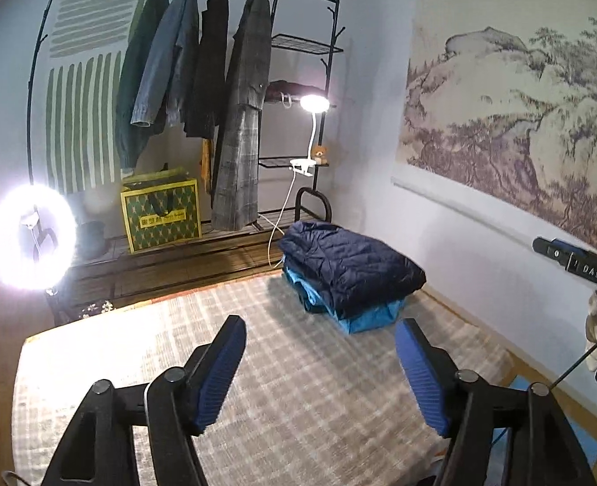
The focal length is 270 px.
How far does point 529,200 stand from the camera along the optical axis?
760 millimetres

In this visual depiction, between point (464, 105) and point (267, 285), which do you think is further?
point (464, 105)

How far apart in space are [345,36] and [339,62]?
0.664 feet

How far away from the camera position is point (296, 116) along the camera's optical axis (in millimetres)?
1586

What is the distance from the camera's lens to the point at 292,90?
1055 mm

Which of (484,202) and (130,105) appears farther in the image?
(484,202)

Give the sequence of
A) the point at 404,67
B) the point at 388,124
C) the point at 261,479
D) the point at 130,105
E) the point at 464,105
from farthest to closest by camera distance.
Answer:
the point at 388,124 > the point at 404,67 > the point at 464,105 > the point at 130,105 > the point at 261,479

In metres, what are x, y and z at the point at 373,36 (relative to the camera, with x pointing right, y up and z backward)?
(0.423, 1.261, -1.256)

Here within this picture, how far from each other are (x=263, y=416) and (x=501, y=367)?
583mm

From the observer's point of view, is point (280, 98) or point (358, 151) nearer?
point (280, 98)

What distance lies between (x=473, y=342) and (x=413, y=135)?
103.3cm

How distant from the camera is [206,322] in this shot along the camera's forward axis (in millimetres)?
611

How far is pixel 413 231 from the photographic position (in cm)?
135.7

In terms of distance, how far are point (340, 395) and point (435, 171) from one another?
1.098m

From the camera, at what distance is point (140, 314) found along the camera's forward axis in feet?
1.941

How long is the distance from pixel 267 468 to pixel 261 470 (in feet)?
0.033

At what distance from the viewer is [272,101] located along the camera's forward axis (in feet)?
3.503

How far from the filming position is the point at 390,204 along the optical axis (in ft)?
4.829

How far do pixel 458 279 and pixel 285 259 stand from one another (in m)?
0.916

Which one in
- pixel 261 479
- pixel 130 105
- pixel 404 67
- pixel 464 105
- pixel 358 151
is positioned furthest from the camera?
pixel 358 151

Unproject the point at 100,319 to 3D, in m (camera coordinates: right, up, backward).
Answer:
(-0.513, -0.187, -0.541)

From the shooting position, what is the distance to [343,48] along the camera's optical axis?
4.777 ft

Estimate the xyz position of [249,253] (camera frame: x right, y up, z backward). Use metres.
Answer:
(-0.284, -0.060, -1.546)
